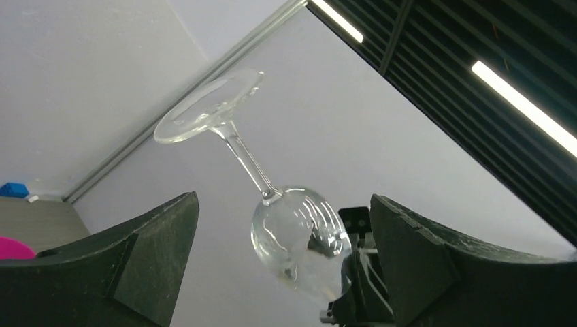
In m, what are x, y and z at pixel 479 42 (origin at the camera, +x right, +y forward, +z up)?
(1.223, 1.860, 0.779)

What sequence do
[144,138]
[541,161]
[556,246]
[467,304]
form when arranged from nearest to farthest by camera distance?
[467,304] → [556,246] → [144,138] → [541,161]

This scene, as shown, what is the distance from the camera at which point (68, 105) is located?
25.42 inches

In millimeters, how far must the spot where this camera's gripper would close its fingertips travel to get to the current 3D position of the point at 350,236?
243

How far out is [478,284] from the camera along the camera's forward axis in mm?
65

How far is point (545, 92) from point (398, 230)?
2.240 meters

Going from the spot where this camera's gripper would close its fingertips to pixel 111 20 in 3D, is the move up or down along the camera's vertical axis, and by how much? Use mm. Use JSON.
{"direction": "up", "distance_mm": 303}

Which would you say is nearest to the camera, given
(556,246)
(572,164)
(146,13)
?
(146,13)

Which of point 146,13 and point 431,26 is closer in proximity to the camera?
point 146,13

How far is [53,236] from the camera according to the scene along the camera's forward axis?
27.86 inches

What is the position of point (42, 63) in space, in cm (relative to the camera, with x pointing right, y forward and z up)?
(-46.2, 54.5, 19.0)

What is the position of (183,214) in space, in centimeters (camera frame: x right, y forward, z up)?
(-4.6, 12.7, -2.2)

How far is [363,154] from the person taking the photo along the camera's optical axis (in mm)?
808

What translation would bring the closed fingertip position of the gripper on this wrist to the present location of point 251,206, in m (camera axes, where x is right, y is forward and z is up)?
(-0.099, 0.667, -0.098)

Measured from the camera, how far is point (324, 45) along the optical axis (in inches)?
34.78

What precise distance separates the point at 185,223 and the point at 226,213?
71.0 cm

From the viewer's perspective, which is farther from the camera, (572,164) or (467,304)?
(572,164)

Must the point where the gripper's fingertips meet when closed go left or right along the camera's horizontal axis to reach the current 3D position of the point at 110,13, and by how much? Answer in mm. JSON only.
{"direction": "left", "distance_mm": 341}

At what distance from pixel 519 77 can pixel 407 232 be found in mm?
2250

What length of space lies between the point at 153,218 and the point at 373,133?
773 millimetres

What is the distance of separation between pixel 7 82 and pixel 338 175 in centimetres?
72.6

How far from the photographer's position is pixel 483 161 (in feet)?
8.424

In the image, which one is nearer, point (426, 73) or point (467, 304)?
point (467, 304)

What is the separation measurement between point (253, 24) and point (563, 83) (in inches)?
70.57

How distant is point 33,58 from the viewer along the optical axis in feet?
1.732

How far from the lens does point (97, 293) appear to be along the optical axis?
71mm

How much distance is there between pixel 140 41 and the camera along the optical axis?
0.653 metres
